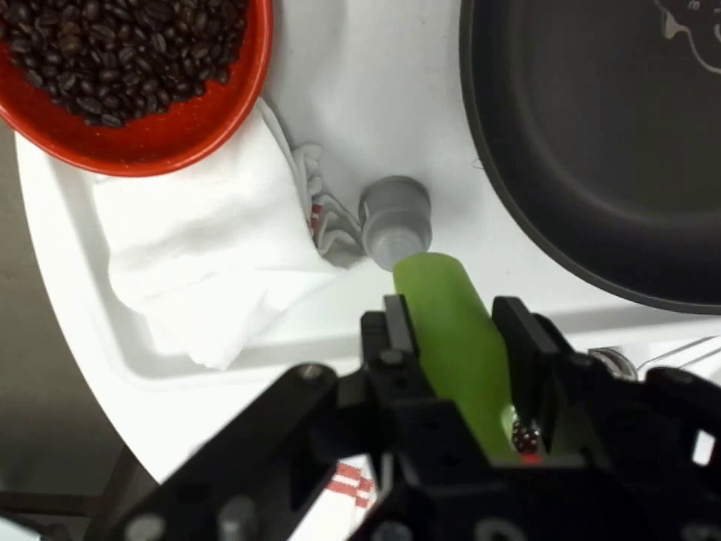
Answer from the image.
How far away from the viewer does the spot at <371, 253> sit?
A. 0.177 metres B. 0.100 metres C. 0.555 metres D. 0.313 metres
Answer: D. 0.313 metres
Estimate how far from the lens the spot at <601, 77> is.
A. 0.227 metres B. 0.321 metres
Answer: B. 0.321 metres
Please compute the straight-line distance between the spot at <564, 152> and the spot at <302, 89>.
A. 0.708 metres B. 0.340 metres C. 0.163 metres D. 0.078 metres
Answer: C. 0.163 metres
